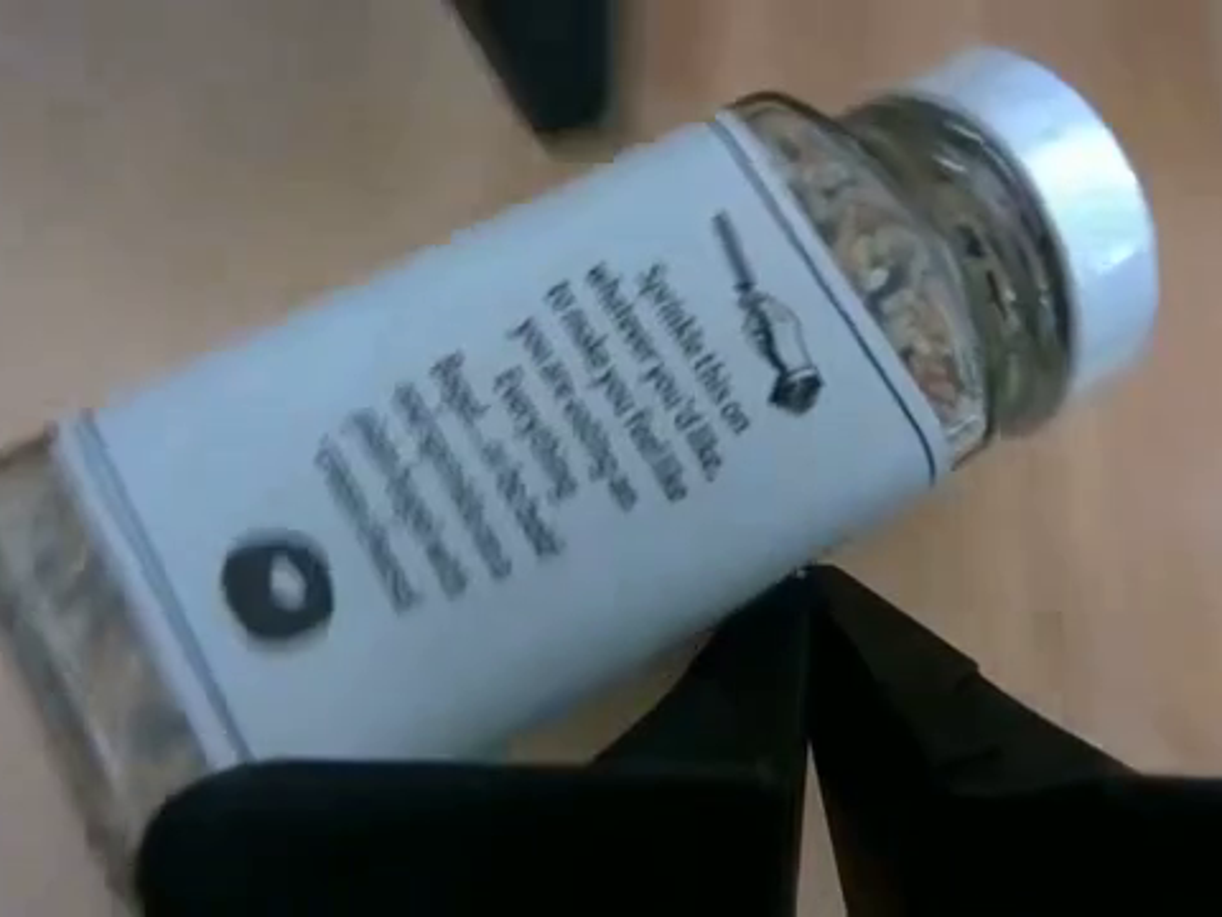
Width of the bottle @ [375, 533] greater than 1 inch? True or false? true
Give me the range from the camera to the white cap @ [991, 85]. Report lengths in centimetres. 8.9
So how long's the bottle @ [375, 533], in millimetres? 114
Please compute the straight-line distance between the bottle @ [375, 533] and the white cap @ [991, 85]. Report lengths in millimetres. 78
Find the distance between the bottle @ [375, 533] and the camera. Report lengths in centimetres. 6.9
